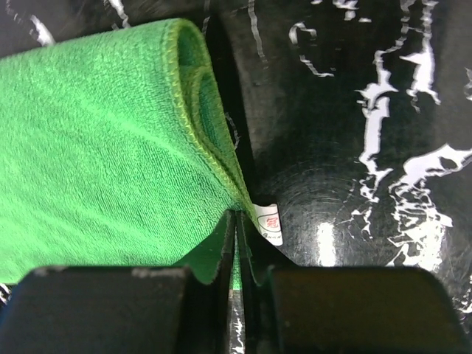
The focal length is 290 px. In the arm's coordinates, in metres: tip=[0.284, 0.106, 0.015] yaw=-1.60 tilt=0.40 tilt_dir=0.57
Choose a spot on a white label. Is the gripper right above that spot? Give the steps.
White label: pixel (268, 214)
Where the gripper would land: (238, 211)
Offset right in the image ≈ 0.016 m
Offset up in the image ≈ -0.001 m
Image right, in the arm's axes = (cos(yaw), sin(yaw)) = (cos(-1.60), sin(-1.60)) = (-0.029, -1.000)
Image up, in the arm's axes = (-sin(yaw), cos(yaw)) = (1.000, -0.029)
Move = offset right × image right + offset up × image up = 0.016 × (-0.029, -1.000) + (-0.001) × (1.000, -0.029) = (-0.001, -0.016) m
New position = tip + move = (0.284, 0.106) + (-0.001, -0.016) = (0.283, 0.090) m
Length of the move = √((-0.001)² + (-0.016)²) = 0.016 m
Lined up (within 0.02 m)? 0.016 < 0.02, so yes
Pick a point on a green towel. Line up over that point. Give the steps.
Green towel: pixel (120, 172)
Where the gripper would land: (238, 211)
Offset right in the image ≈ -0.063 m
Offset up in the image ≈ 0.018 m
Image right, in the arm's axes = (cos(yaw), sin(yaw)) = (cos(-1.60), sin(-1.60)) = (-0.029, -1.000)
Image up, in the arm's axes = (-sin(yaw), cos(yaw)) = (1.000, -0.029)
Move = offset right × image right + offset up × image up = -0.063 × (-0.029, -1.000) + 0.018 × (1.000, -0.029) = (0.020, 0.062) m
New position = tip + move = (0.284, 0.106) + (0.020, 0.062) = (0.304, 0.168) m
Length of the move = √(0.020² + 0.062²) = 0.065 m
Lined up to begin with (within 0.02 m)? 0.065 ≥ 0.02, so no
